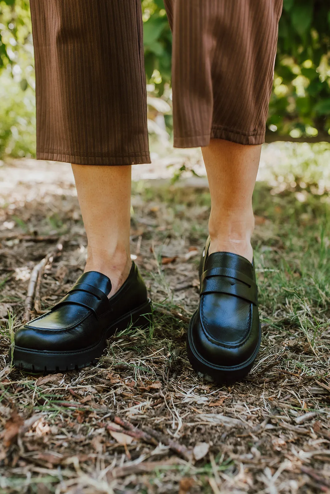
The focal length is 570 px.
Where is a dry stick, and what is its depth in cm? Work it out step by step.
Position in the image: (35, 279)
Edges: (23, 320), (61, 237)
Size in pixels = √((61 − 23)² + (320 − 237)²) = 91 px
True size ≈ 17.5 cm
Depth = focal length × true size / size in pixels = 570 × 17.5 / 91 = 109.6 cm
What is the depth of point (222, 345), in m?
0.814
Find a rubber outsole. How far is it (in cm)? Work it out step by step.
Position in the image: (83, 354)
Edges: (22, 369), (152, 317)
Size in pixels = √((152 − 22)² + (369 − 317)²) = 140 px
True size ≈ 20.7 cm
Depth = focal length × true size / size in pixels = 570 × 20.7 / 140 = 84.3 cm
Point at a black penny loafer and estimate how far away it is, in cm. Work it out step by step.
Position in the image: (225, 318)
Edges: (221, 383), (228, 252)
Size in pixels = √((228 − 221)² + (383 − 252)²) = 131 px
True size ≈ 19.4 cm
Depth = focal length × true size / size in pixels = 570 × 19.4 / 131 = 84.4 cm
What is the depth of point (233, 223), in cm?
91.1
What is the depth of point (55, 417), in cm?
75.4
